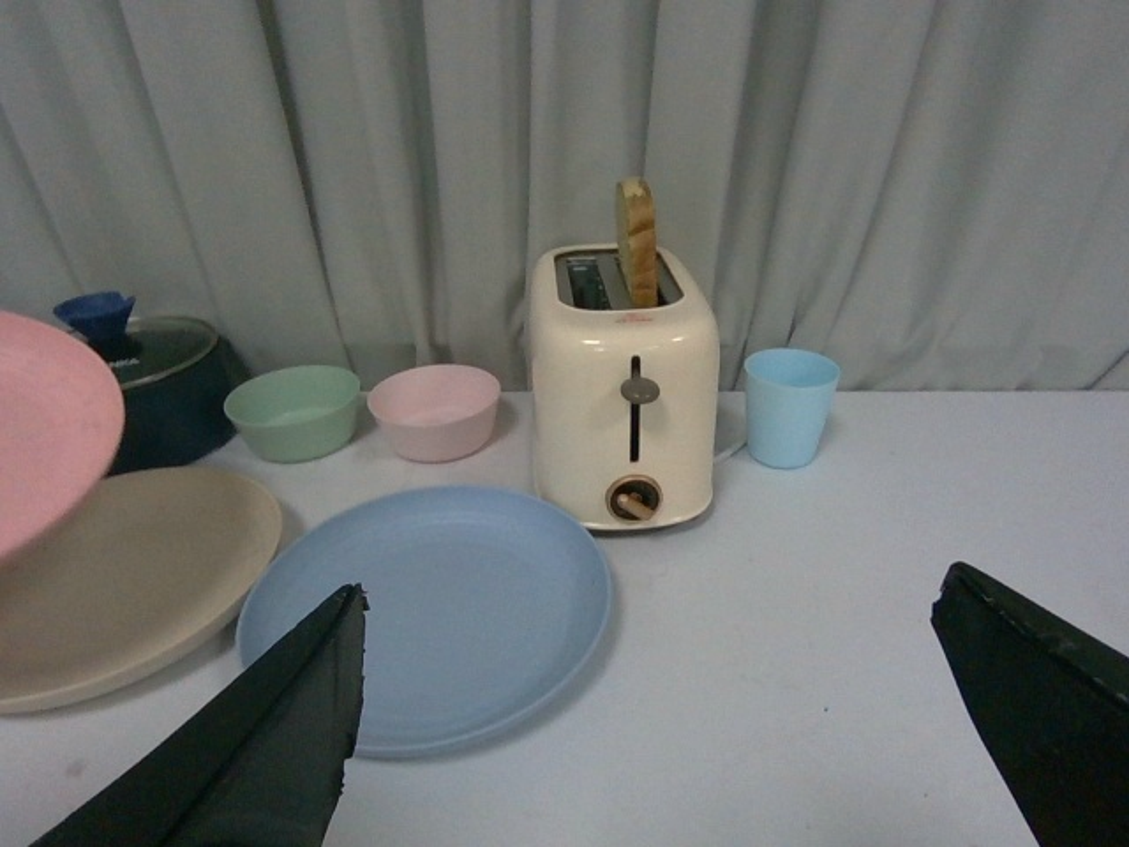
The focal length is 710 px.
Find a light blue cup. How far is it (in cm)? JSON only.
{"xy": [789, 406], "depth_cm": 55.9}
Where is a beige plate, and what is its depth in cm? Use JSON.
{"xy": [124, 572], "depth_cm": 49.1}
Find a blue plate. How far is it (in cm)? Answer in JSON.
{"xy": [433, 609], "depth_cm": 45.4}
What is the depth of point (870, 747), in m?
0.37
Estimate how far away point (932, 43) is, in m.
0.52
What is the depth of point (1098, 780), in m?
0.07
